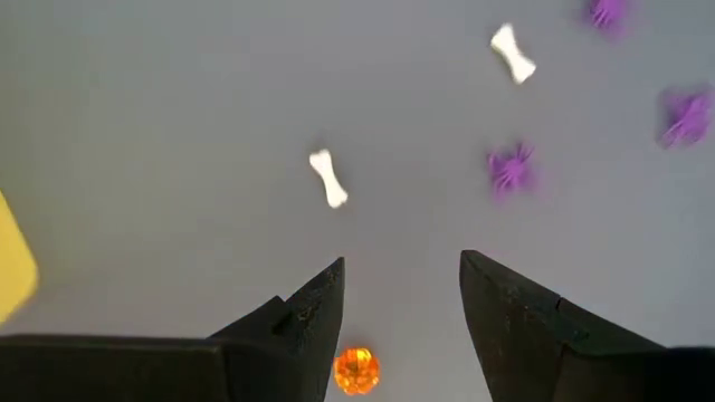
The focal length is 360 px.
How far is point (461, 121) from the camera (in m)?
0.168
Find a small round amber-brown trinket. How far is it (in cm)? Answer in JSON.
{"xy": [355, 366], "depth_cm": 18.6}
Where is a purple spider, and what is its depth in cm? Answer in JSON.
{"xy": [509, 172], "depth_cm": 17.7}
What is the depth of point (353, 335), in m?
0.188
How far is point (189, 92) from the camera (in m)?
0.147
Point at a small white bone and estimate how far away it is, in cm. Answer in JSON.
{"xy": [522, 67], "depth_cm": 16.4}
